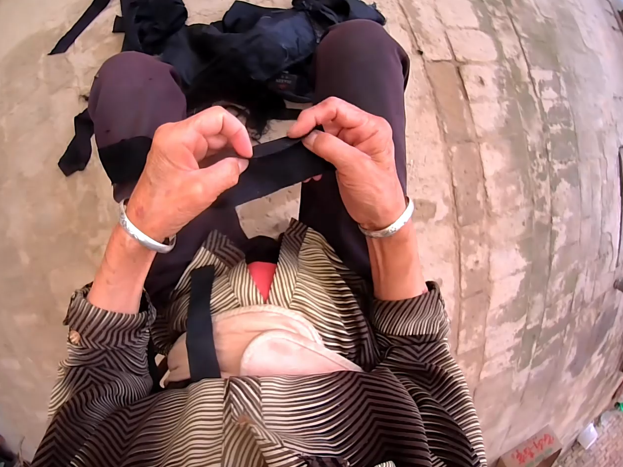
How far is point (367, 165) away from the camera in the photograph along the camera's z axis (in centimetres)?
23.8

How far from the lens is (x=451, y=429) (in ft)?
0.64

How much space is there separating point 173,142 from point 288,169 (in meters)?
0.10

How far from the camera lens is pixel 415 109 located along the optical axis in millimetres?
775

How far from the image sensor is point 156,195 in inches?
7.79

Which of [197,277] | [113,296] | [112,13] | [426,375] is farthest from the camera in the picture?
[112,13]

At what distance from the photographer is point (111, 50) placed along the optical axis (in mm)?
611

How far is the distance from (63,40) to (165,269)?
0.92m

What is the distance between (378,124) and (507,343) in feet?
4.04

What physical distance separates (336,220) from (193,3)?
740 mm

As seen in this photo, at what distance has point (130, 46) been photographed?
59.4 cm

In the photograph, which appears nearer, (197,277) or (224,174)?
(224,174)

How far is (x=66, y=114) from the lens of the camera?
628 mm

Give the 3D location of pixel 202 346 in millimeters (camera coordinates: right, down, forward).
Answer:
(-109, 118, 285)

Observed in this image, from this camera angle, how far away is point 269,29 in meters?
0.53

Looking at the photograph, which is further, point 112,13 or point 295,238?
point 112,13

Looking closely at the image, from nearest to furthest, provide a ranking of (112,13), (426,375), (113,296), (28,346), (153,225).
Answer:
(153,225), (113,296), (426,375), (112,13), (28,346)

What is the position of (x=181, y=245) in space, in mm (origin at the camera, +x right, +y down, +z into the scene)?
(-160, 15, 353)

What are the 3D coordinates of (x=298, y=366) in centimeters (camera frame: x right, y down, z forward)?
(-1.0, 13.4, 28.9)

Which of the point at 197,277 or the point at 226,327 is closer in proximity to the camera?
the point at 226,327

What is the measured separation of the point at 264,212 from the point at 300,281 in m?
0.47

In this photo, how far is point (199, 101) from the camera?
623mm

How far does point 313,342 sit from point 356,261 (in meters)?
0.11
